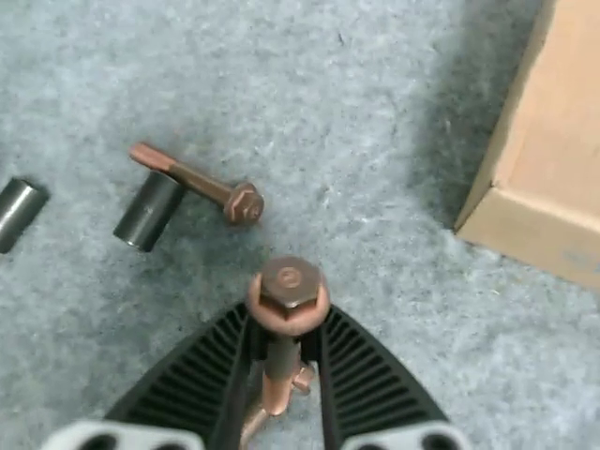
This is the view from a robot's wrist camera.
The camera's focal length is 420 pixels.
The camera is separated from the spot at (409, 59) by 0.204 metres.
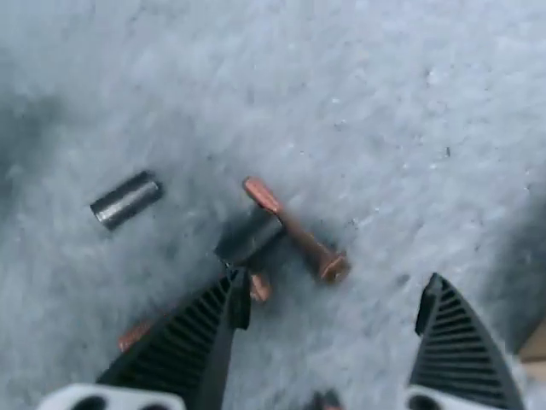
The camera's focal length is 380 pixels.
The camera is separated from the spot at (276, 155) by 0.221 metres.
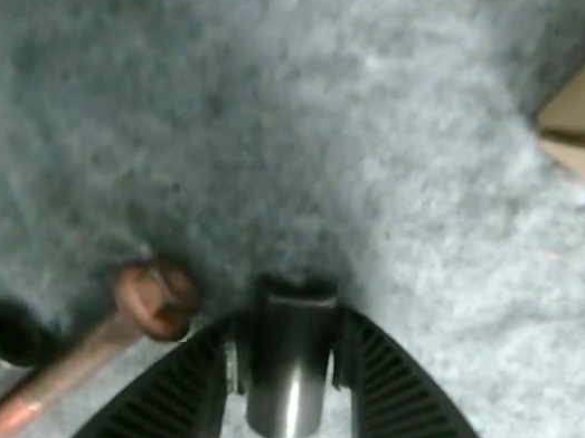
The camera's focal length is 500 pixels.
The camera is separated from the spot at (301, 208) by 0.109 metres.
